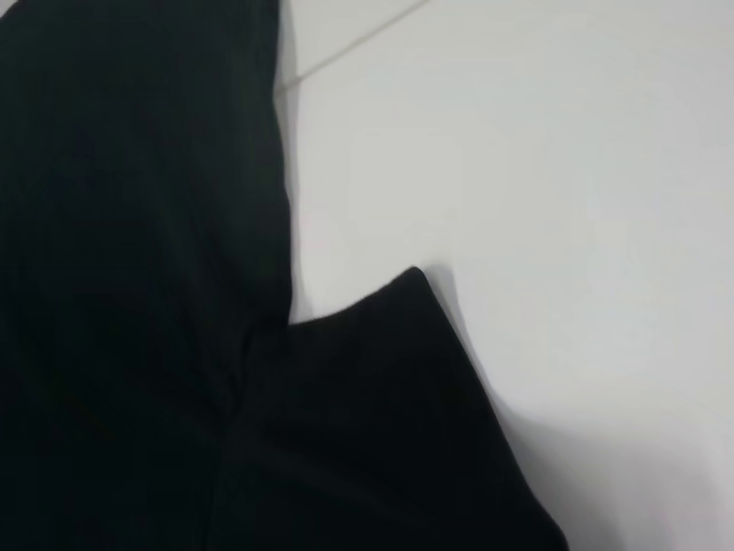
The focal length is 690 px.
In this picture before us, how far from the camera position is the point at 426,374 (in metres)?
0.269

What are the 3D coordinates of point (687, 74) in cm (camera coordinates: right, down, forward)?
(11.4, -7.4, 25.6)

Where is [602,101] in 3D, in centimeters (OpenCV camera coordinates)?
(8.9, -6.8, 27.1)

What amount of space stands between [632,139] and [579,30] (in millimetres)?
61

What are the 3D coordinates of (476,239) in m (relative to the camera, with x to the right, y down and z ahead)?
(0.041, -0.016, 0.279)

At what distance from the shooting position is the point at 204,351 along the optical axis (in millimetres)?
338

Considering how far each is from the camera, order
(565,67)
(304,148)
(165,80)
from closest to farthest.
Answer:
(565,67) < (304,148) < (165,80)

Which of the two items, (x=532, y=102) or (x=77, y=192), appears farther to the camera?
(x=77, y=192)

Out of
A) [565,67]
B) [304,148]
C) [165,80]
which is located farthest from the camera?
[165,80]

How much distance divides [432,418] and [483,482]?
0.030 m

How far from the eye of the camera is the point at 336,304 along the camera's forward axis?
12.07 inches

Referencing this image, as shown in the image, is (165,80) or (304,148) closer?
(304,148)

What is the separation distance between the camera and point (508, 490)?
0.785 ft

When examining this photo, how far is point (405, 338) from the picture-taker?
27.9cm

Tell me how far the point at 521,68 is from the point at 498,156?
1.69 inches

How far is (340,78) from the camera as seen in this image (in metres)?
0.363

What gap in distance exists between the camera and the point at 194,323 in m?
0.347

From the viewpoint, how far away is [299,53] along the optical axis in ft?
1.275

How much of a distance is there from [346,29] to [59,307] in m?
0.236

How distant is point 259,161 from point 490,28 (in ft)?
0.445

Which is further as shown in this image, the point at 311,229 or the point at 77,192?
the point at 77,192

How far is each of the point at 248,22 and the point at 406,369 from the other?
0.835 feet

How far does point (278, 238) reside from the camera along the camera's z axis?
1.122ft
